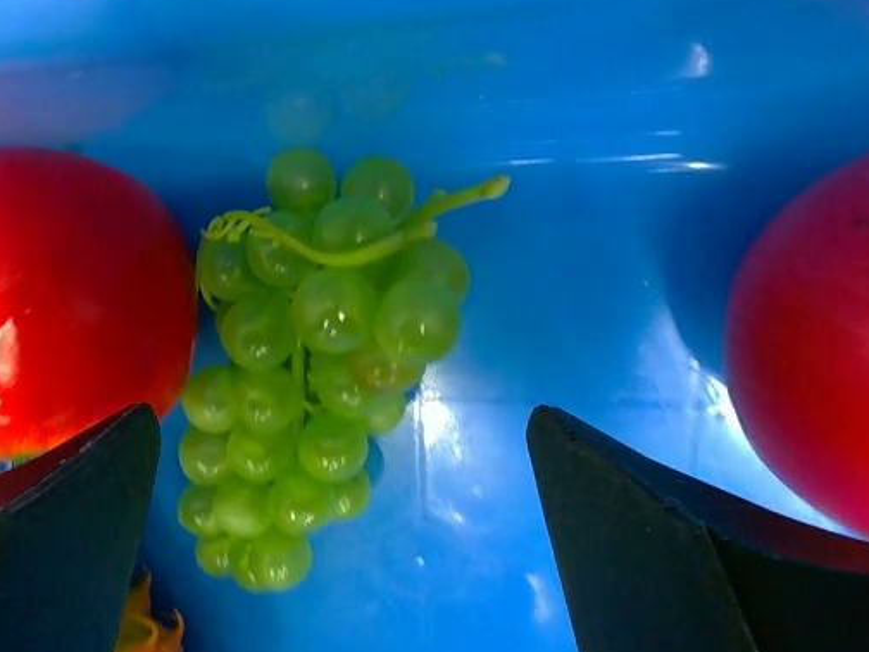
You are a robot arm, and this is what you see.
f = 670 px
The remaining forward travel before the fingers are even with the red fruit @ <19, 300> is 17 mm.
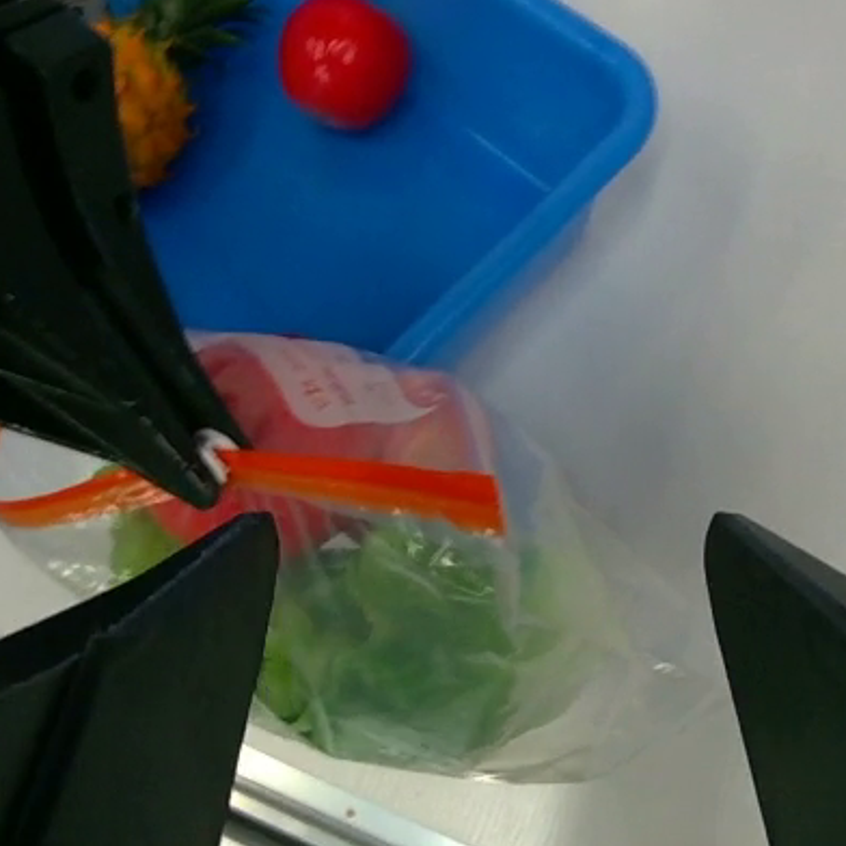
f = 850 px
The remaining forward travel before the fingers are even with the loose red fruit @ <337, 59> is 402 mm.
